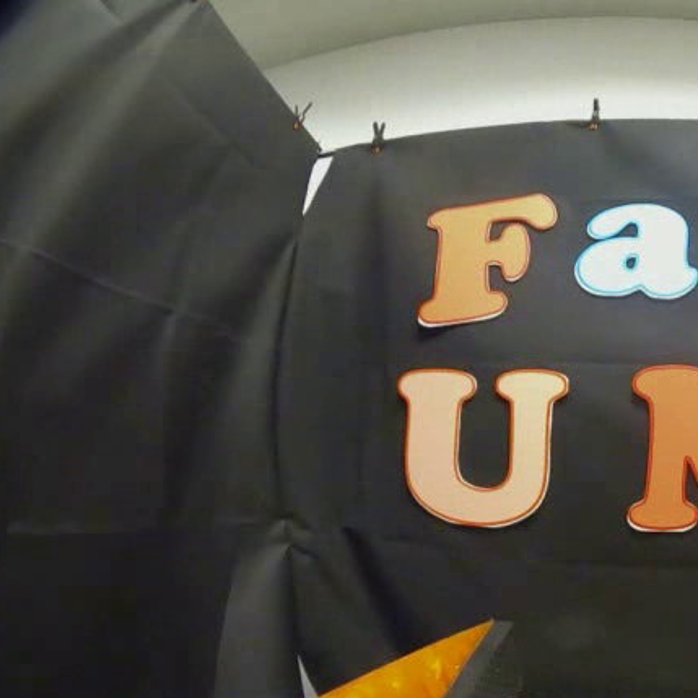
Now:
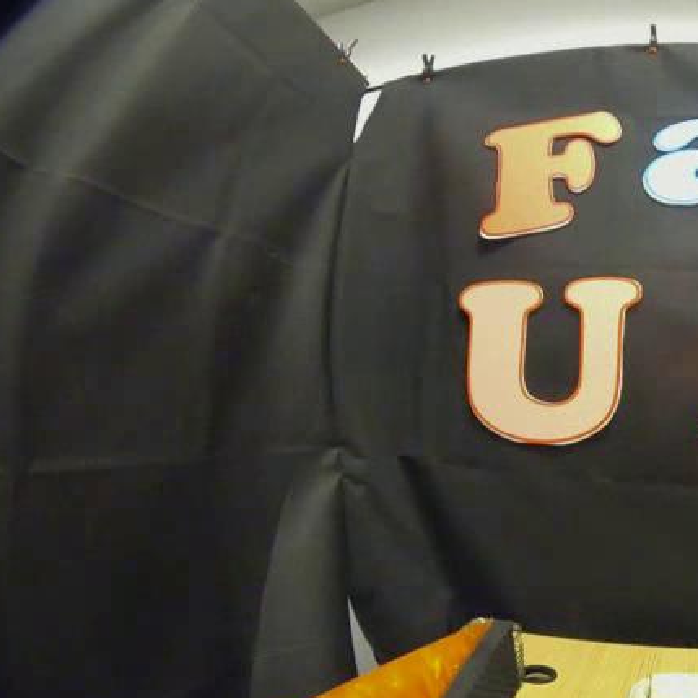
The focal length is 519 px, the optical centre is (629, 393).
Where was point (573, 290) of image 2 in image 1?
[504, 381]
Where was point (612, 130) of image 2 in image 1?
[548, 215]
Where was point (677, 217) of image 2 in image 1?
[606, 308]
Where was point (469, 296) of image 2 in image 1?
[407, 383]
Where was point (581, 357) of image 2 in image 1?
[512, 446]
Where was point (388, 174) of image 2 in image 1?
[335, 250]
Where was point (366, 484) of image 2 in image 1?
[312, 554]
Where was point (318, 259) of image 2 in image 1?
[266, 335]
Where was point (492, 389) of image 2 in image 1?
[428, 474]
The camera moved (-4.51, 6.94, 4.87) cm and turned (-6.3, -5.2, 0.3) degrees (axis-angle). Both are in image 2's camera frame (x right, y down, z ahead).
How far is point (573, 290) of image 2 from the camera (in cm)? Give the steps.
Same point in image 1: (504, 381)
Lens distortion: too large to triangulate
Depth by eye ≈ 84.1 cm
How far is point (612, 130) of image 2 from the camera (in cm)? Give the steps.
Same point in image 1: (548, 215)
Lens distortion: too large to triangulate
Depth by eye ≈ 87.5 cm
